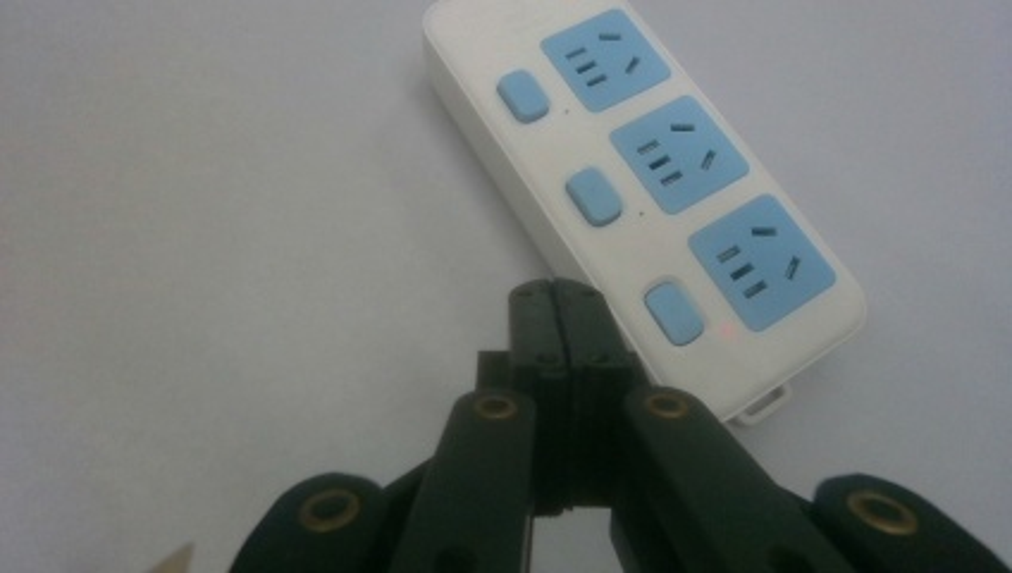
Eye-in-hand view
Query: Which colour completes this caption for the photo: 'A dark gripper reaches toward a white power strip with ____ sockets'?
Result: Blue
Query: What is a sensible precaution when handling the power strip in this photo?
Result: Hold it by its outer casing and keep anything metal out of the socket slots.
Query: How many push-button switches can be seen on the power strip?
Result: Three switches
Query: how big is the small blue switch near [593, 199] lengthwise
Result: 1.8 centimeters
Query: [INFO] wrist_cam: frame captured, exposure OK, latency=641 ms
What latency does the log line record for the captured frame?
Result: The log line records a latency of 641 ms.
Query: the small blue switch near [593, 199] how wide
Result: 1.2 centimeters
